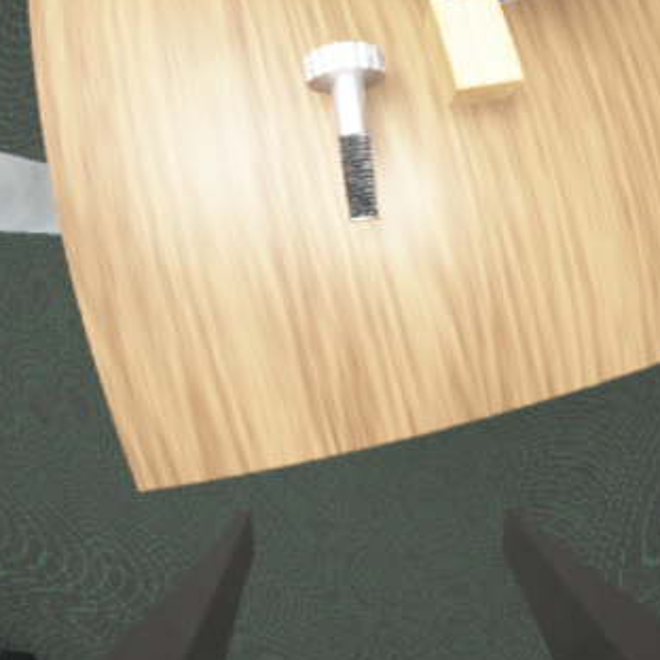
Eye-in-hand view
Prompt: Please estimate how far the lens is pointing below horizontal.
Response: Approx. 81 degrees.

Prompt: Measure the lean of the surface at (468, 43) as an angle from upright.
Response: Approx. 90 degrees.

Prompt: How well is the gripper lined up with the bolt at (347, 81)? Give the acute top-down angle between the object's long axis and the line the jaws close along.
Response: Approx. 83 degrees.

